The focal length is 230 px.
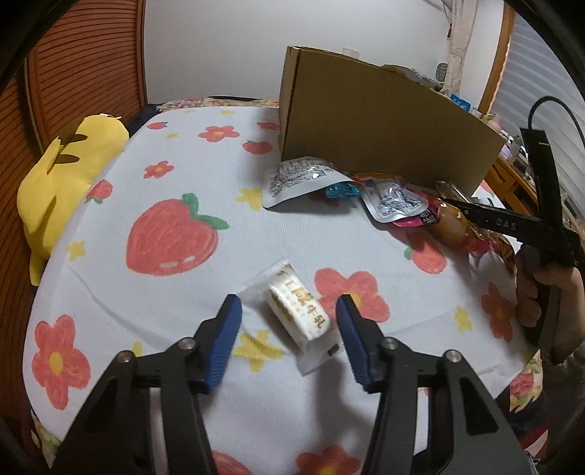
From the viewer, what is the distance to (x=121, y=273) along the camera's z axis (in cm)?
12.2

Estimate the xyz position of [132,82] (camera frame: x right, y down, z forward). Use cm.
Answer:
(-73.2, -74.0, 63.5)

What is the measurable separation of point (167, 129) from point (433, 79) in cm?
262.9

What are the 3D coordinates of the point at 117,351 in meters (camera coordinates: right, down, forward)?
(-0.101, 0.063, 0.090)

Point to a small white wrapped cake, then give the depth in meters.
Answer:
(297, 313), 0.113 meters

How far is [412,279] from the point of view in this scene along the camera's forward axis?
157 millimetres

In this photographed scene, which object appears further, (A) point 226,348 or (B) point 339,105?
(B) point 339,105

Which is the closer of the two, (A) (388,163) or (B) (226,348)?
(B) (226,348)

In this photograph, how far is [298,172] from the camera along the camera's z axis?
0.19 metres

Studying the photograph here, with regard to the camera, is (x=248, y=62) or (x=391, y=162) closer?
(x=391, y=162)

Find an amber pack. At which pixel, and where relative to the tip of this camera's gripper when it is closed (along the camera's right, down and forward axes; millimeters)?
[453,227], offset (148, -49, 35)

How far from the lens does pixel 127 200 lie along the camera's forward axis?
0.540 ft

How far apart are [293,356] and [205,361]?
0.06 metres

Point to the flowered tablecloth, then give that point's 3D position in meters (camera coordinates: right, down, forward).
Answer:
(158, 277), at (-0.086, 0.023, 0.126)

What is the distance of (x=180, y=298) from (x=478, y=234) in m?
0.25

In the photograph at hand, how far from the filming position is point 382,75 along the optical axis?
14.6cm

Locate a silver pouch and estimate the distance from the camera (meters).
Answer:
[395,199], 0.195 meters

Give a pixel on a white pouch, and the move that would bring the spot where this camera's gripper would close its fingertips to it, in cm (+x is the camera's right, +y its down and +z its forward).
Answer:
(295, 179), offset (0.4, -8.7, 5.3)

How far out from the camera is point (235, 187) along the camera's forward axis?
0.19 metres

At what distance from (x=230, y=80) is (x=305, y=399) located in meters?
2.18

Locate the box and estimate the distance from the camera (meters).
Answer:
[384, 120], 0.185 meters

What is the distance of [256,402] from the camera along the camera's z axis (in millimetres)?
92

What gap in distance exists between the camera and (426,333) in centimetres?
12.8
